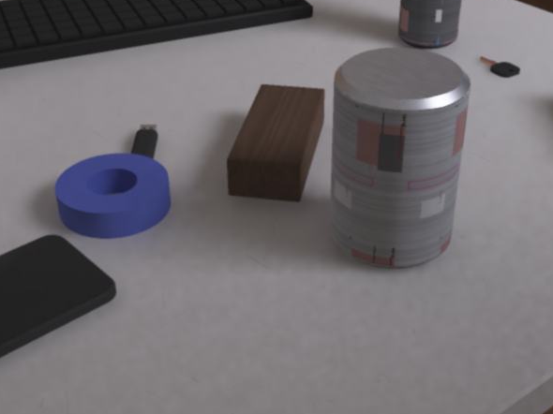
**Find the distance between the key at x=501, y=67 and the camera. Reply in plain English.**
Looks like 0.727 metres.

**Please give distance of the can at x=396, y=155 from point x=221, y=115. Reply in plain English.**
approx 0.236 metres

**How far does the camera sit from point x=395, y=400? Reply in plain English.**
Looks like 0.423 metres.

